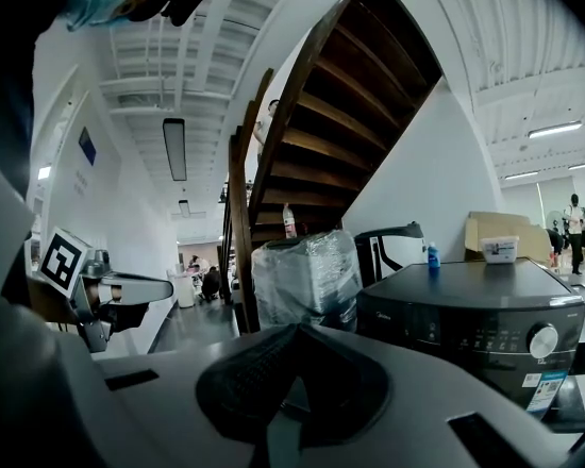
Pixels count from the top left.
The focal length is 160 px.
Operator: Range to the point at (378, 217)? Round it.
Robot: Around 176 centimeters.
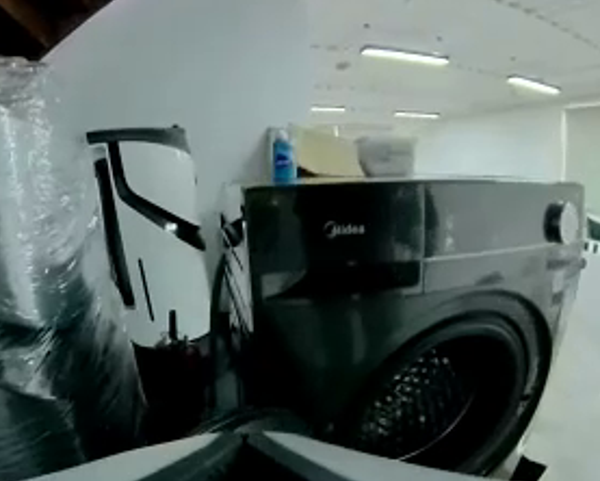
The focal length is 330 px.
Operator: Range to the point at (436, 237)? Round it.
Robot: Around 39 centimeters.
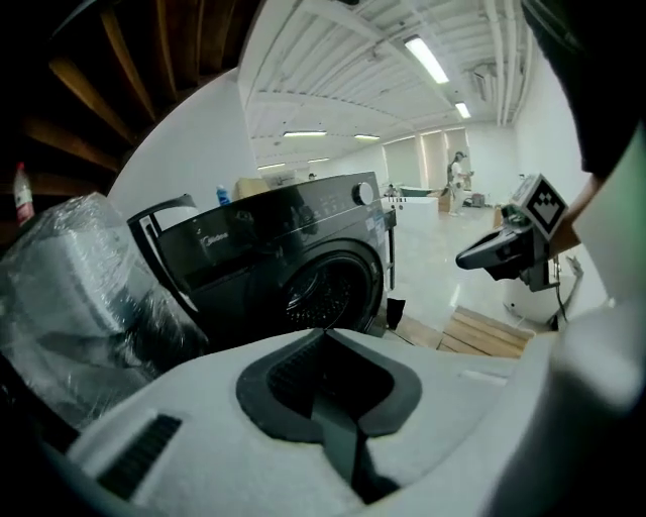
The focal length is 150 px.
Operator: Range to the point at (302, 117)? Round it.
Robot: Around 293 centimeters.
